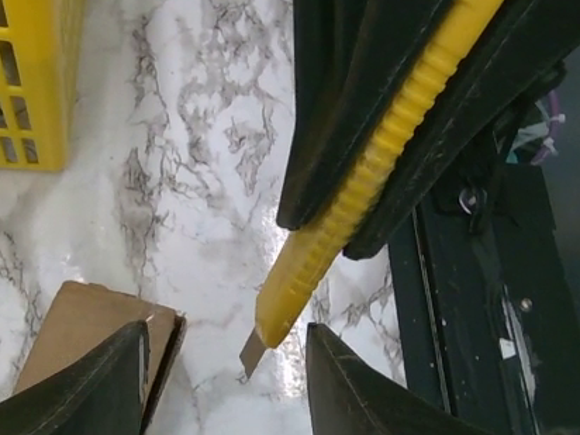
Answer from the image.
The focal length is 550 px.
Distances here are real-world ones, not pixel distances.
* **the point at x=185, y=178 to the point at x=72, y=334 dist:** 181 mm
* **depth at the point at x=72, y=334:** 300 mm
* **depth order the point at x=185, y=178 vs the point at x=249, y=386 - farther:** The point at x=185, y=178
